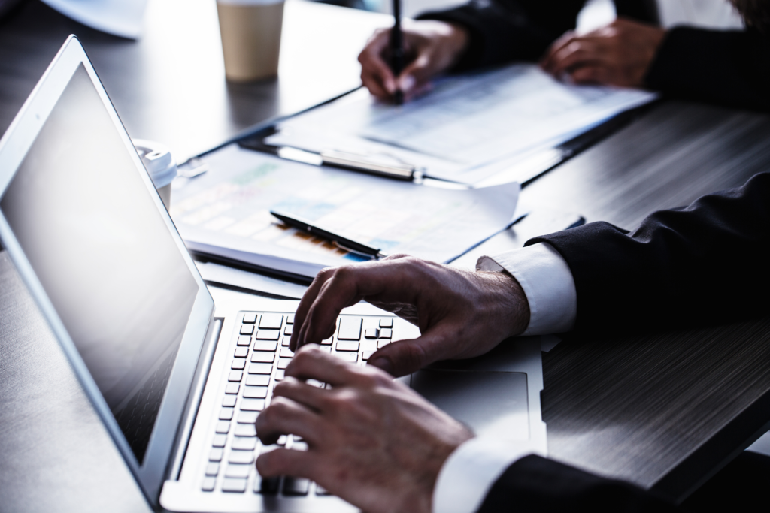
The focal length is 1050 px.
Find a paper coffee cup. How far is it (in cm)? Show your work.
Pixel: (158, 166)
Edges: (142, 139), (170, 206)
Size in the image = √((170 − 142)² + (206 − 139)²) = 73 px
True size ≈ 6.9 cm
Distance = focal length × true size ÷ size in the image = 1050 × 6.9 ÷ 73 = 99.2 cm
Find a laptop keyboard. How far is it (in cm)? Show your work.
Pixel: (258, 390)
Edges: (212, 490), (340, 316)
Size in the image = √((340 − 212)² + (490 − 316)²) = 216 px
True size ≈ 17.6 cm
Distance = focal length × true size ÷ size in the image = 1050 × 17.6 ÷ 216 = 85.6 cm
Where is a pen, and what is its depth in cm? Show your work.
Pixel: (330, 236)
Edges: (270, 212), (384, 256)
Size in the image = √((384 − 270)² + (256 − 212)²) = 122 px
True size ≈ 11.9 cm
Distance = focal length × true size ÷ size in the image = 1050 × 11.9 ÷ 122 = 102.4 cm
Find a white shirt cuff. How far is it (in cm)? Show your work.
Pixel: (541, 285)
Edges: (513, 250), (571, 328)
Size in the image = √((571 − 513)² + (328 − 250)²) = 97 px
True size ≈ 8.5 cm
Distance = focal length × true size ÷ size in the image = 1050 × 8.5 ÷ 97 = 92.0 cm
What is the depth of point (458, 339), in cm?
85.6
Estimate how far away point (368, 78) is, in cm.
146.4
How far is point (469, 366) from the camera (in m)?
0.870
